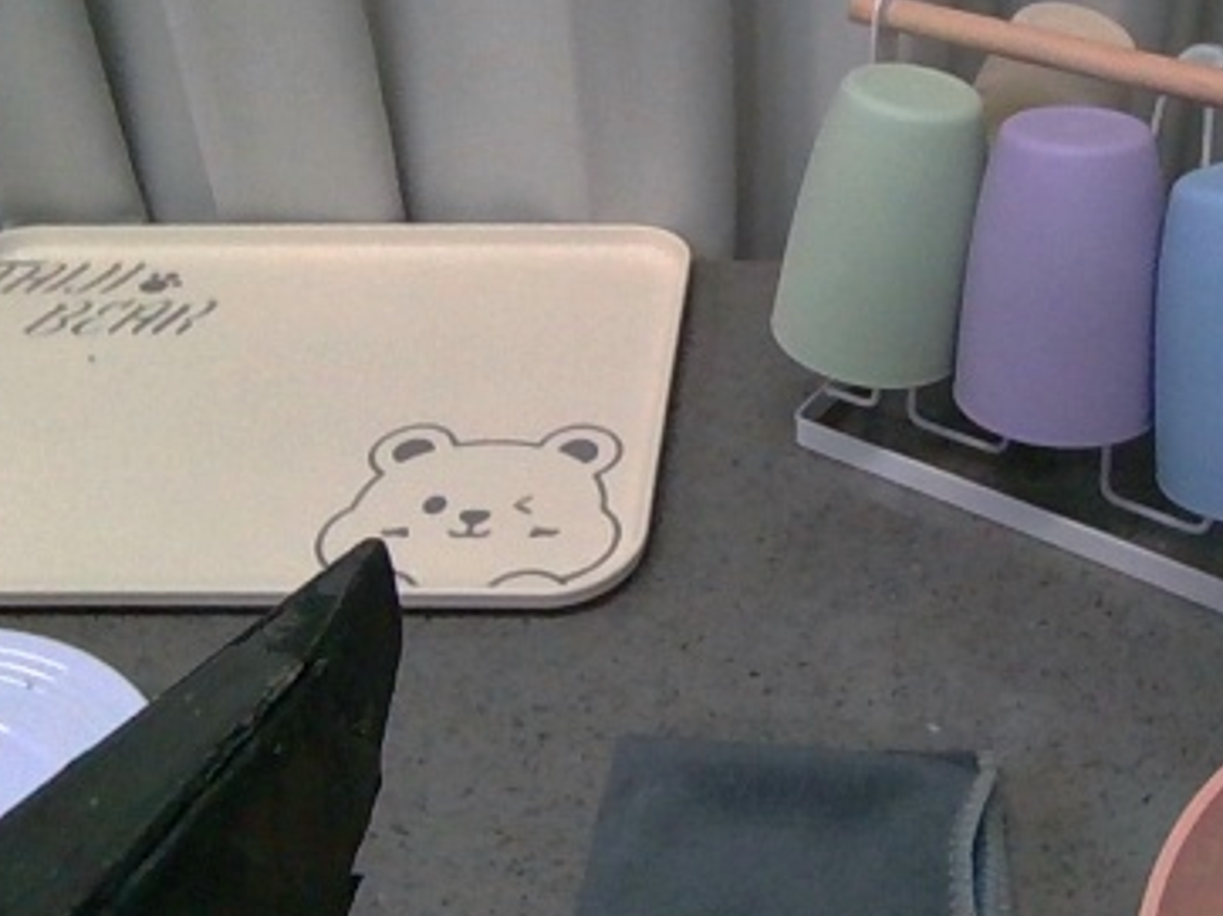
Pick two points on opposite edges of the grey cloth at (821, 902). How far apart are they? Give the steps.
Real span ~ 12.1 cm
Edges: (579, 902), (1008, 902)
Apparent span = 1008 - 579 = 429 px
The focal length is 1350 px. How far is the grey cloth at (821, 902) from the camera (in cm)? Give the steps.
Depth = focal length * real span / apparent span = 1350 * 12.1 / 429 = 38.1 cm
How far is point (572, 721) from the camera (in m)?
0.45
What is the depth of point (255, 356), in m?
0.63
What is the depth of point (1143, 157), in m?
0.45
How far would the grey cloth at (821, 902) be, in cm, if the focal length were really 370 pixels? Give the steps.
Depth = focal length * real span / apparent span = 370 * 12.1 / 429 = 10.4 cm
